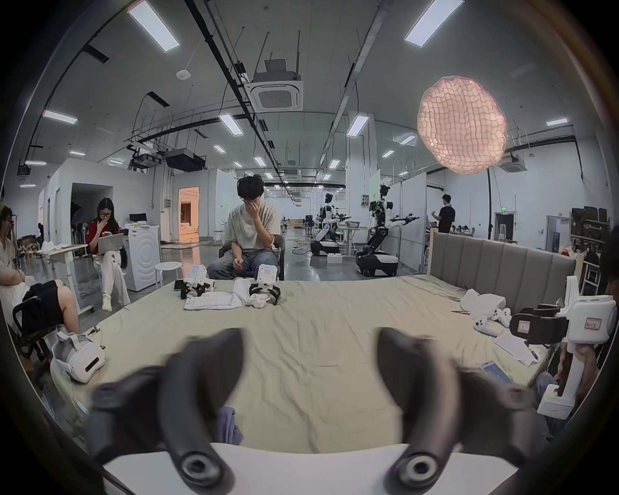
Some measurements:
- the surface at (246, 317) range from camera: 2.3 feet
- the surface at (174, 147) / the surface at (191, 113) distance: 7.1 feet
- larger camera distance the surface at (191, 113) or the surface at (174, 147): The surface at (174, 147)
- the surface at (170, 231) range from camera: 19.7 feet
